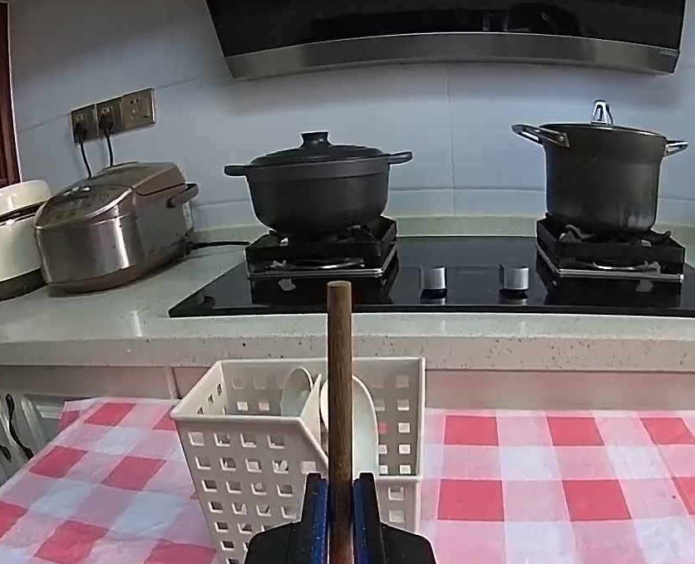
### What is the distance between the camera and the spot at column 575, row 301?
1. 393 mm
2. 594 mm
2

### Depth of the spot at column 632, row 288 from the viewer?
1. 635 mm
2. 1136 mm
1

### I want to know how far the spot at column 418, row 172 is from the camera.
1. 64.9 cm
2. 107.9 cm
2

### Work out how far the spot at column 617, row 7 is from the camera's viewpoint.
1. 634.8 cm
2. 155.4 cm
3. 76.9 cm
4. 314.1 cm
3

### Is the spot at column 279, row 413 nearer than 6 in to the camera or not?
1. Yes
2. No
2

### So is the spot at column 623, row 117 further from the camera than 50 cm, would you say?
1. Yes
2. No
1

